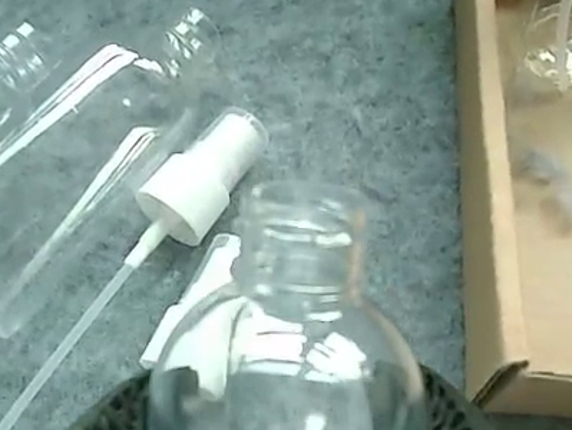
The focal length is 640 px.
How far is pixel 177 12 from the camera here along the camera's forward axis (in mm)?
242

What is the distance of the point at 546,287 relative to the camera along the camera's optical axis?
0.18 metres

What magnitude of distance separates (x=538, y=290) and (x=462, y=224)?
1.12 inches

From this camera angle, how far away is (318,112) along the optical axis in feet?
0.71

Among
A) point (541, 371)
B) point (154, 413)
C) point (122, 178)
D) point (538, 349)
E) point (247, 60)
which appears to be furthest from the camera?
point (247, 60)

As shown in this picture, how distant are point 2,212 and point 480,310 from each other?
0.15 meters

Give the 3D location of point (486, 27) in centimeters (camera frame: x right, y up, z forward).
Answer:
(5.4, 5.0, 17.6)

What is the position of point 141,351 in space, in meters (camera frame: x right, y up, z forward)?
(-0.041, -0.039, 0.180)

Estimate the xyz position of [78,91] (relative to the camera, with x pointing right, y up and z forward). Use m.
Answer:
(-0.072, 0.043, 0.227)

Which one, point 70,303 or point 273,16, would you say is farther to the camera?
point 273,16

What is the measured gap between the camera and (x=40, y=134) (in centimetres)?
21.9

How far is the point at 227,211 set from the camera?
0.655ft

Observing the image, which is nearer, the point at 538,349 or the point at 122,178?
the point at 538,349

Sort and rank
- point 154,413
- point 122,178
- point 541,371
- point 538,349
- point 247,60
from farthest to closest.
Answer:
point 247,60
point 122,178
point 538,349
point 541,371
point 154,413

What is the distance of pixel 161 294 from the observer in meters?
0.19

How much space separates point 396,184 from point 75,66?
0.396ft

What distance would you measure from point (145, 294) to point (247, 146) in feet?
0.17

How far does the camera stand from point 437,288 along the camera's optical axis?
0.18m

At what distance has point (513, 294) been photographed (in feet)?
0.45

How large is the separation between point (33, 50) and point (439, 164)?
14.9 cm

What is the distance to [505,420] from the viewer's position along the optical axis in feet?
0.54

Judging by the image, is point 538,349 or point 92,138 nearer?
point 538,349

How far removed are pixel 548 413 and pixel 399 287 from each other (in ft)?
0.17
